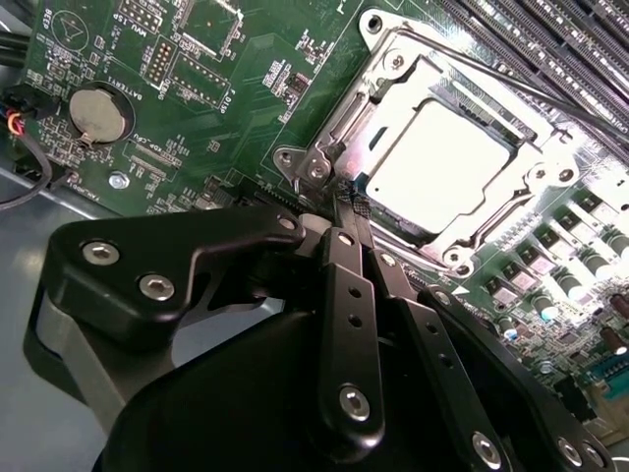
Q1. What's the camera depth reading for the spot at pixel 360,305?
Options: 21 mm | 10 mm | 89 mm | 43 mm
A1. 89 mm

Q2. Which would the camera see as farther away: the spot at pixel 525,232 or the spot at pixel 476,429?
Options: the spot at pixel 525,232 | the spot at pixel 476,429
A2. the spot at pixel 525,232

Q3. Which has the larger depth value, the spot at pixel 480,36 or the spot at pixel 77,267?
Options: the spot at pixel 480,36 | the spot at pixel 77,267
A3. the spot at pixel 480,36

